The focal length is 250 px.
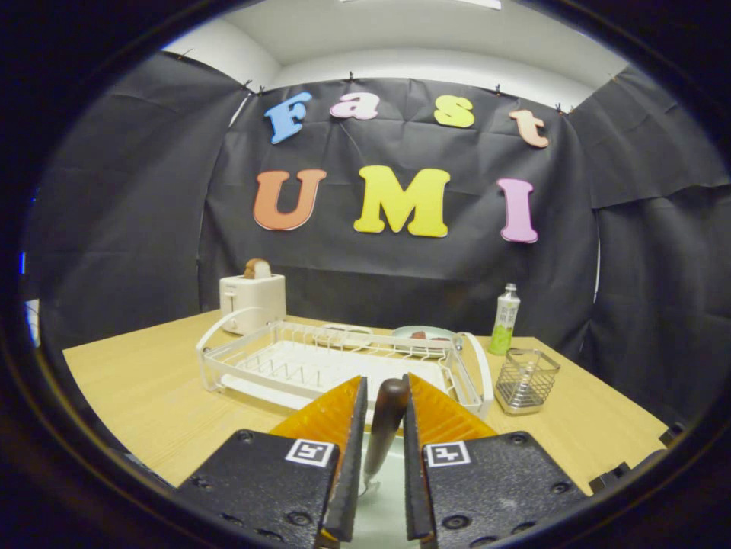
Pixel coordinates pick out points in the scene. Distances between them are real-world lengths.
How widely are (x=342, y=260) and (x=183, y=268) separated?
0.728 meters

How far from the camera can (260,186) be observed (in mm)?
915

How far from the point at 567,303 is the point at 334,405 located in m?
1.060

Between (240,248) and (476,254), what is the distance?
3.061 feet

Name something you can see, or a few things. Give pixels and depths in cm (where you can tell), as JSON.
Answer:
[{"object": "white toaster", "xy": [253, 300], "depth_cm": 56.1}, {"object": "spoon", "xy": [387, 416], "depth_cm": 10.6}, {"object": "white wire dish rack", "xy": [323, 357]}, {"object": "wire mesh basket", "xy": [526, 379]}, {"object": "green bottle", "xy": [505, 320], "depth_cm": 54.3}, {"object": "plate", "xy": [384, 512]}]

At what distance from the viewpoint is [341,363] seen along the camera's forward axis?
460mm

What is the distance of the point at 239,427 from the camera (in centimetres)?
21.0

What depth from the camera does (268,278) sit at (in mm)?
654

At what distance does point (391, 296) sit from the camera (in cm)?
87.3

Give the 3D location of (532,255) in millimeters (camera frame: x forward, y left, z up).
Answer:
(794, -647, 93)

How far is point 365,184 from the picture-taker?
2.906 ft

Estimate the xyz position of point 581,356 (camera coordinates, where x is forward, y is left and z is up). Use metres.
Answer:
(0.685, -0.924, -0.406)

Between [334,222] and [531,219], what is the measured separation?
779mm

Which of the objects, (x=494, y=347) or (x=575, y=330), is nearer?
(x=494, y=347)

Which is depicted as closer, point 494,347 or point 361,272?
point 494,347

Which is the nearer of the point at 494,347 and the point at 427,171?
the point at 494,347

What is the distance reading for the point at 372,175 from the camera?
0.882 m

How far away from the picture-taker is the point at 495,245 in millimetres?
820
